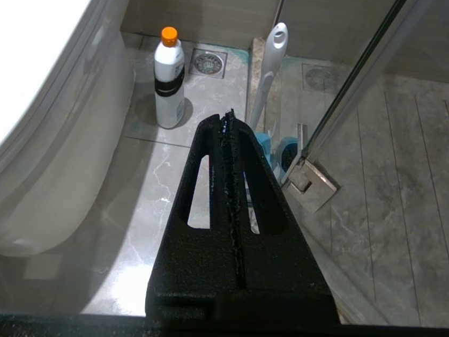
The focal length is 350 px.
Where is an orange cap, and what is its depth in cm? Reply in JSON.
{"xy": [169, 33], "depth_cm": 64.0}
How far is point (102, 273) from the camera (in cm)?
65.6
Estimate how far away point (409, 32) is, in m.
0.267
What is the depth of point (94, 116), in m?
0.653
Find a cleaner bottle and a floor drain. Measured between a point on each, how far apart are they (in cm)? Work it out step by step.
Cleaner bottle: pixel (169, 57), depth ≈ 65.5 cm
Floor drain: pixel (207, 65), depth ≈ 92.5 cm
Gap across the image ≈ 9.8 cm
Depth gap = 92.5 - 65.5 = 27.0 cm
Straight-line distance = sqrt(gap across the image^2 + depth gap^2) = sqrt(9.8^2 + 27.0^2) = 28.7 cm
